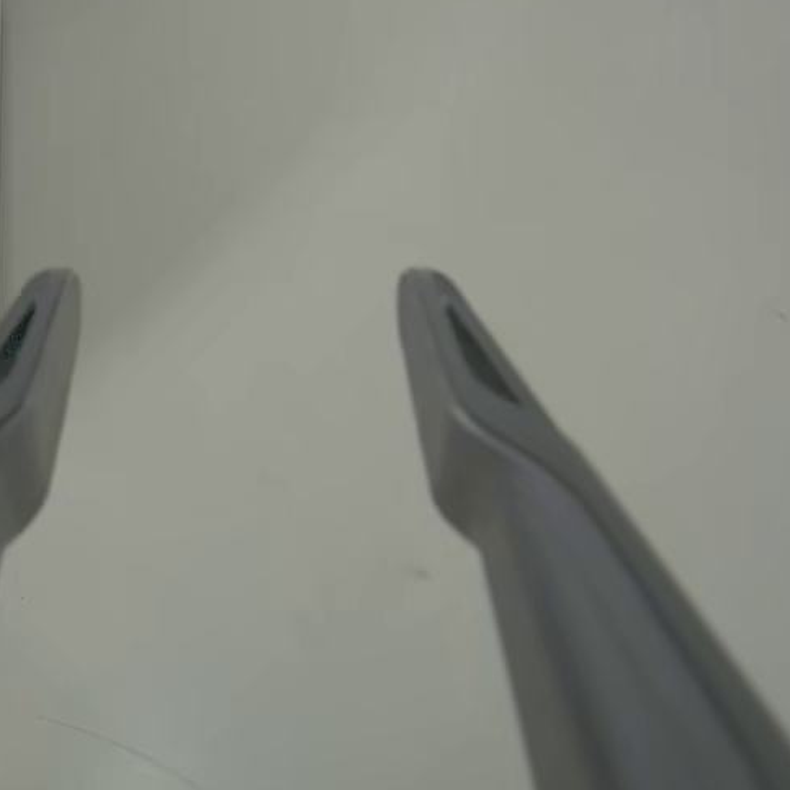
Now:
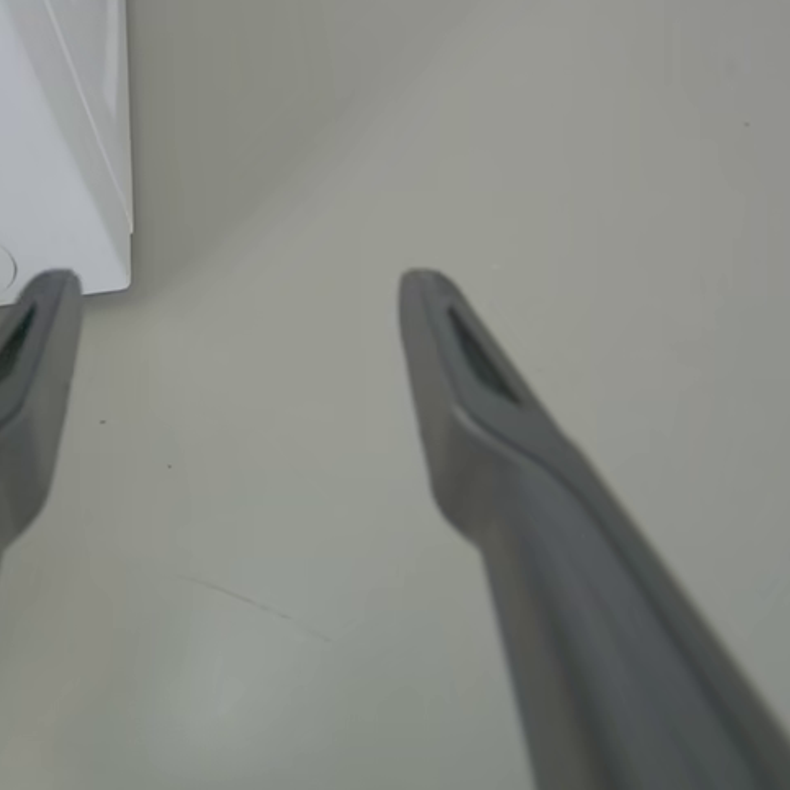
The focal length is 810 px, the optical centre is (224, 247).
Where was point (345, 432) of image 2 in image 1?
[202, 552]
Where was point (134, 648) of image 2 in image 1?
out of view
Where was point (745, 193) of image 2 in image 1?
[572, 305]
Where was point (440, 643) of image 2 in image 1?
[291, 768]
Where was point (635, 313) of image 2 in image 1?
hidden
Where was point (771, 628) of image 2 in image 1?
hidden
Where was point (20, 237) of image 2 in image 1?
out of view
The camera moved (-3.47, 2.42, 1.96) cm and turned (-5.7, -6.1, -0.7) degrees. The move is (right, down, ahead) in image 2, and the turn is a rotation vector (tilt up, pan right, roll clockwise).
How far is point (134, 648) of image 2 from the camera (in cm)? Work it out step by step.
In image 1: out of view, so can't triangulate
Depth ≈ 42.6 cm
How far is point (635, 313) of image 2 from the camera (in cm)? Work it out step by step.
In image 1: hidden, so can't triangulate
Depth ≈ 48.7 cm
